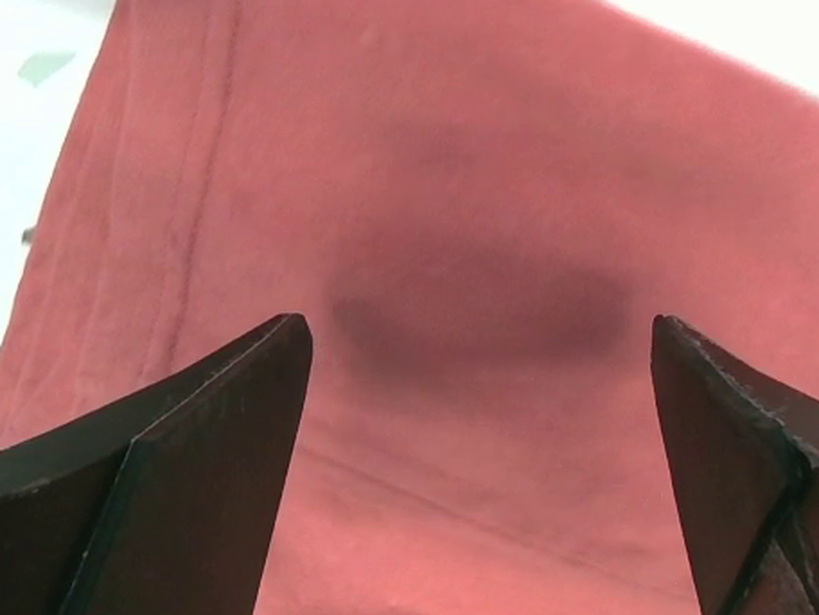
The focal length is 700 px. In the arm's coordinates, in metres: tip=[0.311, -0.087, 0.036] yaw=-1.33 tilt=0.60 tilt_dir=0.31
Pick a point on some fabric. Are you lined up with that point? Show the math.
Fabric: at (351, 119)
Going straight down, the gripper lands at: (485, 292)
Offset right in the picture ~ -0.031 m
Offset up in the picture ~ 0.042 m
Picture right, in the arm's axes = (cos(yaw), sin(yaw)) = (cos(-1.33), sin(-1.33)) = (0.238, -0.971)
Picture up, in the arm's axes = (-sin(yaw), cos(yaw)) = (0.971, 0.238)
Move = offset right * picture right + offset up * picture up = -0.031 * (0.238, -0.971) + 0.042 * (0.971, 0.238) = (0.033, 0.040) m
Target = tip + move = (0.311, -0.087) + (0.033, 0.040) = (0.344, -0.047) m
Distance to move = sqrt(0.033**2 + 0.040**2) = 0.052 m
Lined up (within 0.02 m)? 0.052 >= 0.02, so no
